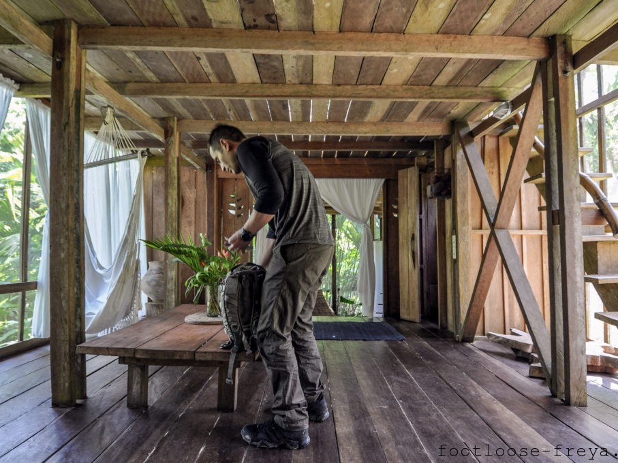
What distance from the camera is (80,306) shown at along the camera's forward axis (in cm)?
224

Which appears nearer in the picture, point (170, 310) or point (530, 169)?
point (170, 310)

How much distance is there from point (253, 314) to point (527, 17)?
2.25 meters

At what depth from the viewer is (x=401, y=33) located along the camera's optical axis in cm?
232

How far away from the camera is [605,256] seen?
274 centimetres

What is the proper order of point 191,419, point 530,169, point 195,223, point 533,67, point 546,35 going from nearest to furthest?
point 191,419
point 546,35
point 533,67
point 530,169
point 195,223

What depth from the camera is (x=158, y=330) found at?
7.50 feet

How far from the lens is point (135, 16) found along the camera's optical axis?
7.22ft

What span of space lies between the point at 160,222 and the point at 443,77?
445cm

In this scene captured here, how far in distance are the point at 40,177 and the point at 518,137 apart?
4072 millimetres

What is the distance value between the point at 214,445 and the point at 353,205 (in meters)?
4.47

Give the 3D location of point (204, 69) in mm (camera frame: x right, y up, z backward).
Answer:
(-776, 1206, -2853)

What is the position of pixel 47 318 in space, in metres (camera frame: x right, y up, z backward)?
(-2.35, -0.78, -3.45)

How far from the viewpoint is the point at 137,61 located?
107 inches

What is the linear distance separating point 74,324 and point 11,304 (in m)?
2.23

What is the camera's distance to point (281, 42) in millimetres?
2292

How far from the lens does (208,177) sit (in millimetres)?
5873

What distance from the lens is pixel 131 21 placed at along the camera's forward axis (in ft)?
7.36

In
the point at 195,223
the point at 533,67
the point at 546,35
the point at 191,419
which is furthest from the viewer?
the point at 195,223

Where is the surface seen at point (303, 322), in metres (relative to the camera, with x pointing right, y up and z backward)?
(-0.03, -0.45, -1.89)

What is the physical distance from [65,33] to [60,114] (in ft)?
1.58

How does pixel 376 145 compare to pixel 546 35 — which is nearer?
pixel 546 35
